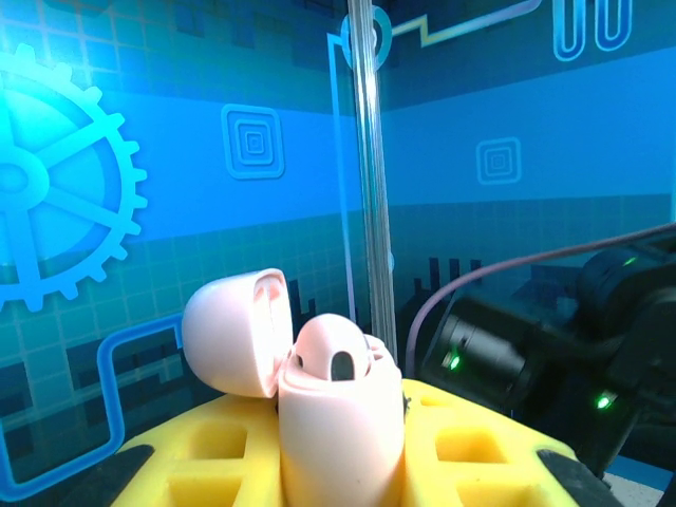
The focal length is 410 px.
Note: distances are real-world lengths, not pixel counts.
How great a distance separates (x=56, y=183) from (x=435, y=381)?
46.5 cm

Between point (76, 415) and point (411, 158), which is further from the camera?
point (411, 158)

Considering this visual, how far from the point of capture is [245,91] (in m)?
0.648

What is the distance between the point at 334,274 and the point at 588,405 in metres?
0.602

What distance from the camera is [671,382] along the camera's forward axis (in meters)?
0.203

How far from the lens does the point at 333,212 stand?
0.805 m

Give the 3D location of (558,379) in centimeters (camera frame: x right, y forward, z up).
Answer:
(13.2, 24.4, -7.6)

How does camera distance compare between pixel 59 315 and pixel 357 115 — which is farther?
pixel 357 115

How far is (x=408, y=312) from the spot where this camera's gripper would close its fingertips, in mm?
805

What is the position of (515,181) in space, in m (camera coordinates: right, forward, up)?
(0.298, 0.686, 0.120)

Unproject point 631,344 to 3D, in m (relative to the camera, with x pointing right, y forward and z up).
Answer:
(0.148, 0.206, -0.047)

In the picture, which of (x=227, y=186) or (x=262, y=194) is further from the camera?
(x=262, y=194)

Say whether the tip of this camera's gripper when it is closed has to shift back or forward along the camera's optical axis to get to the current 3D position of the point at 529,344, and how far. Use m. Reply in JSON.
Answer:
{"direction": "forward", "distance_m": 0.152}

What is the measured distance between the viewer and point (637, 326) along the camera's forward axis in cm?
20.4

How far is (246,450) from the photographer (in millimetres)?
65

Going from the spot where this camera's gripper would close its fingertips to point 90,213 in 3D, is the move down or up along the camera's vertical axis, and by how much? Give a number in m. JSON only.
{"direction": "up", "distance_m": 0.081}

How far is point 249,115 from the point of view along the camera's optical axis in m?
0.656

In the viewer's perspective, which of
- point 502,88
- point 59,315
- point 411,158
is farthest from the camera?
point 411,158

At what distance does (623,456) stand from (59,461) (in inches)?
31.34

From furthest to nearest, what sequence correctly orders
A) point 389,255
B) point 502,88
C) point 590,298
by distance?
1. point 389,255
2. point 502,88
3. point 590,298

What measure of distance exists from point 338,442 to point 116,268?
1.752ft

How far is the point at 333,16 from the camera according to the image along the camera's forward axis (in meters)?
0.785

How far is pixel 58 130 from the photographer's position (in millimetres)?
466

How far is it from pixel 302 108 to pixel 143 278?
0.403m

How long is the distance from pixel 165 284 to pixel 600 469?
0.515m

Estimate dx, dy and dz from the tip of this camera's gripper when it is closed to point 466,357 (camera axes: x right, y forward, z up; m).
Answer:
(0.078, 0.159, -0.030)

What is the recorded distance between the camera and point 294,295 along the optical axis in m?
0.738
